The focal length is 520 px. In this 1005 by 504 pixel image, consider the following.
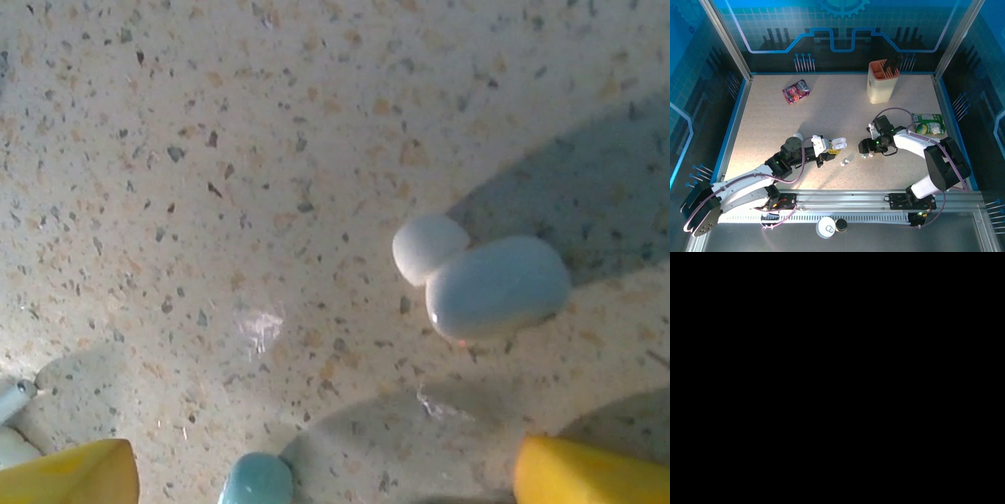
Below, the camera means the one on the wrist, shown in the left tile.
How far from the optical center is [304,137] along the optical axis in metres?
0.098

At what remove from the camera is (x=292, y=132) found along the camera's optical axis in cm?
9.9

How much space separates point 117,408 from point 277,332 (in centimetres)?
5.5

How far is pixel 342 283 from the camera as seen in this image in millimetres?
100

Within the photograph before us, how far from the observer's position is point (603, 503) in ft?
0.218

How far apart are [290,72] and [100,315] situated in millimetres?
75

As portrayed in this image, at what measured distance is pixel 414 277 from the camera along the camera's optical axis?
8.6 centimetres

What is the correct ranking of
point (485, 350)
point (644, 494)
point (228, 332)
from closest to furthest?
point (644, 494) → point (485, 350) → point (228, 332)

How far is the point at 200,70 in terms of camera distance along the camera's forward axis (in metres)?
0.104

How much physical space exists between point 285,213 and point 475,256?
0.039m

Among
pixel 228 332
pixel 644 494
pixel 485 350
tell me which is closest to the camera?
pixel 644 494

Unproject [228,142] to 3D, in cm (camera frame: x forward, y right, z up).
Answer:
(10.4, -2.1, 2.2)

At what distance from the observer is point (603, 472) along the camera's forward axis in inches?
2.94

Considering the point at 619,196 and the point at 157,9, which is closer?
the point at 619,196

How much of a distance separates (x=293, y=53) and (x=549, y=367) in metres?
0.071

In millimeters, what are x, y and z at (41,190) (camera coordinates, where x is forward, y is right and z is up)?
(127, -73, 15)

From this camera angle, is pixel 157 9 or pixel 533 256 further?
pixel 157 9

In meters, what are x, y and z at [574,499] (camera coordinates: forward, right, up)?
(0.073, 0.034, -0.035)

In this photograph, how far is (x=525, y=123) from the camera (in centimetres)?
8.3

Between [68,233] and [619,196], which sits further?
[68,233]

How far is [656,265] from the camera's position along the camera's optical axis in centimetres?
8.0

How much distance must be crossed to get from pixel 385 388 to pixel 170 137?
68 mm
